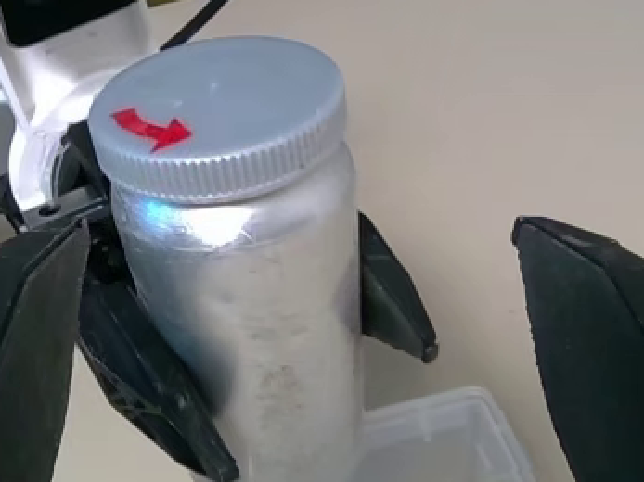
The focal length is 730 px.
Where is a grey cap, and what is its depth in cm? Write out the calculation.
Location: (223, 119)
Opposite edges: (93, 138), (344, 102)
Span in the image = sqrt((344 - 93)^2 + (138 - 102)^2) = 254 px
Real span ≈ 4.8 cm
Distance from the camera = focal length * real span / span in the image = 730 * 4.8 / 254 = 13.8 cm
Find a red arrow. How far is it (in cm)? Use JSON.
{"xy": [173, 132], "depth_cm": 13.4}
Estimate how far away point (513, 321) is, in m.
0.278
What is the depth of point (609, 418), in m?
0.091
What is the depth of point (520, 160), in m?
0.362
